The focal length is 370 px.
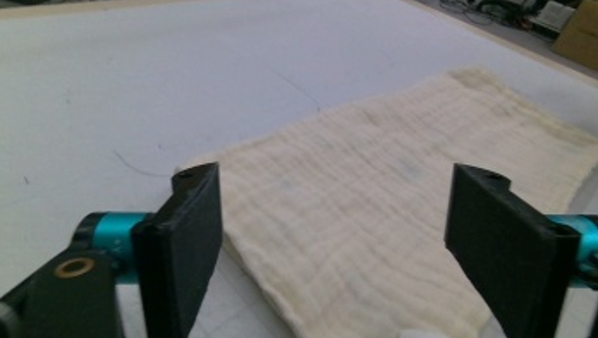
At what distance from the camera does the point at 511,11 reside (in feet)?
9.85

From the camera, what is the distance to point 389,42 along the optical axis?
0.41 meters

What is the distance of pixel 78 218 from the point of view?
6.70 inches

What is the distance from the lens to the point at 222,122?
245 millimetres

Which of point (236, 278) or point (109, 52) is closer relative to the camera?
point (236, 278)

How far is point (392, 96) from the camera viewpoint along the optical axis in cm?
28.4

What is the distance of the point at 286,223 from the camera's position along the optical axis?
0.594 ft

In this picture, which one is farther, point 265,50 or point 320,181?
point 265,50

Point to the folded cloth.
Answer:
(402,206)

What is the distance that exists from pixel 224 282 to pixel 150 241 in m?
0.10

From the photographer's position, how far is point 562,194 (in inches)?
9.61

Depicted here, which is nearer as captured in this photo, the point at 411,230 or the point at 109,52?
the point at 411,230

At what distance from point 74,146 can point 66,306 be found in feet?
0.58

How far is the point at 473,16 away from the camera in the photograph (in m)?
2.90

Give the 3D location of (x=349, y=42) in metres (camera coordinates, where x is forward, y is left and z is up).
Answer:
(0.392, -0.053, 0.133)

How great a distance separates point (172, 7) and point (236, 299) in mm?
326

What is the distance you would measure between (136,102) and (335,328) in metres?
0.19

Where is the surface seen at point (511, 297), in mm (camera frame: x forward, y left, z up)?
(75, -43, -26)
